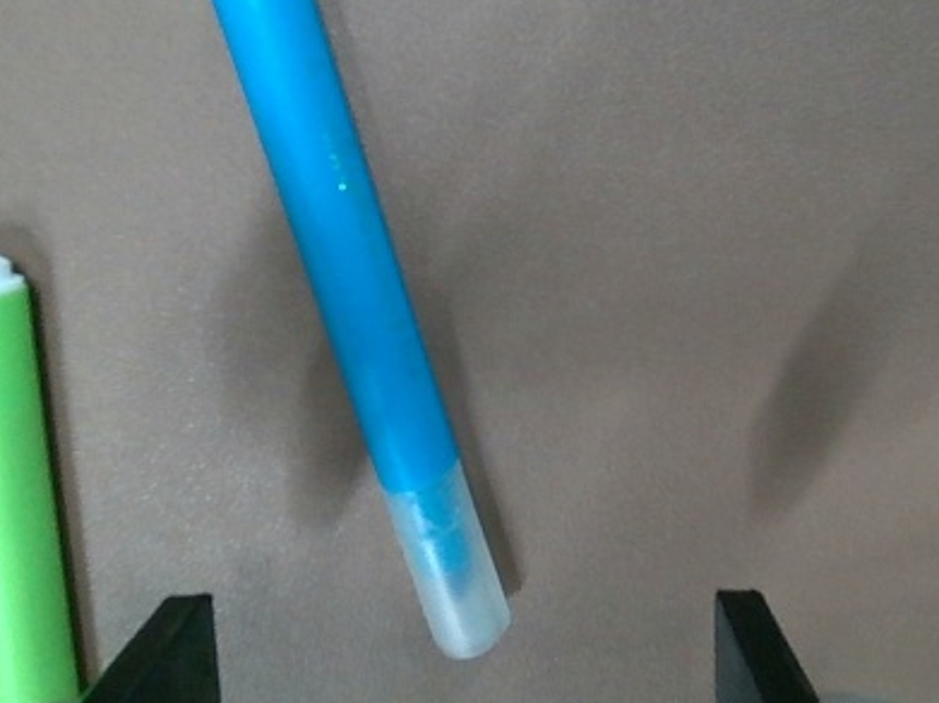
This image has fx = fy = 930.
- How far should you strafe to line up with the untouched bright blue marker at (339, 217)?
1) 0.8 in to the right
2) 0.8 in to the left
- 2)
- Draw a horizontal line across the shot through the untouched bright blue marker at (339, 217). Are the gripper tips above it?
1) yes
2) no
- 2)
